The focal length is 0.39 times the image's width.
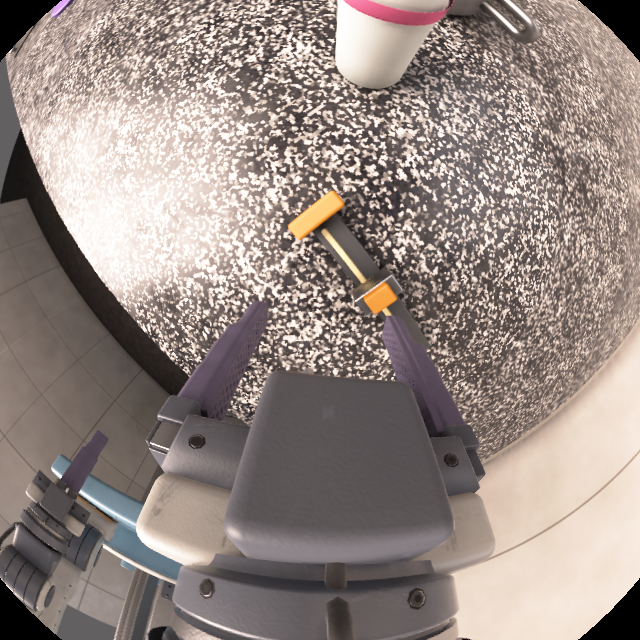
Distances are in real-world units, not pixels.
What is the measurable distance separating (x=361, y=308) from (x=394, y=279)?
0.115 feet

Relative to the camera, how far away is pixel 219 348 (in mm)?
107

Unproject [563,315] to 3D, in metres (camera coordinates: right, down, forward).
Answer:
(0.339, -0.006, 0.226)

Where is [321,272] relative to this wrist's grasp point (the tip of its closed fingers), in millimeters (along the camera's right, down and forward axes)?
(-3, -42, 53)

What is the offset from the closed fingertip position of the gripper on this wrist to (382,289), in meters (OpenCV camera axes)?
(0.042, -0.022, 0.011)

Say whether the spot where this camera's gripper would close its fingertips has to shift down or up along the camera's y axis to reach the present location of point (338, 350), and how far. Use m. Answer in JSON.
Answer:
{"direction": "down", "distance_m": 0.032}

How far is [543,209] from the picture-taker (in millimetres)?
174

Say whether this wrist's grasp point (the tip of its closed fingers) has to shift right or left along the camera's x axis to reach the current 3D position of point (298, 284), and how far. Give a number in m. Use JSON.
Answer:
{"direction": "left", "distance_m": 0.024}

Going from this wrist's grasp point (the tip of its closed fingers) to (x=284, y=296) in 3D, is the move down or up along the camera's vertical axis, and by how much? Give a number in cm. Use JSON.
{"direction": "up", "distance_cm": 2.2}

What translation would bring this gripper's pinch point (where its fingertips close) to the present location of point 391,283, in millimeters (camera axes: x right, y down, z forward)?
(51, -28, 18)

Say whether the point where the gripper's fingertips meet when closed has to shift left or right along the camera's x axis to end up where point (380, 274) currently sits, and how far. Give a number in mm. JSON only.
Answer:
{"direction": "right", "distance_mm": 45}

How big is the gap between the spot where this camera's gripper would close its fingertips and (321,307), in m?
0.069

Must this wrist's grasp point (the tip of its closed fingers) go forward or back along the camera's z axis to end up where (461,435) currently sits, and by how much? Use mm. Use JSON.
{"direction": "back", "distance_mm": 98}

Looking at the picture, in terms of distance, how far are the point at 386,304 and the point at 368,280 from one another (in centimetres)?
3.2

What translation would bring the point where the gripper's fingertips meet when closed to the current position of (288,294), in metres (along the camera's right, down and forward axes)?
(-0.034, -0.024, 0.063)

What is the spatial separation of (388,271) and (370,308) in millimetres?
34

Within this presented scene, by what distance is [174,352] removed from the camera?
269 mm

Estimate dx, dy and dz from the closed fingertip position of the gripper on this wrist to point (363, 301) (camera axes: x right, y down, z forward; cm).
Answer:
(3.0, -1.4, 2.5)

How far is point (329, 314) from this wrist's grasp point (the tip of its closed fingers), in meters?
0.071

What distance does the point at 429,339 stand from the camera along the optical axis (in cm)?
24.8
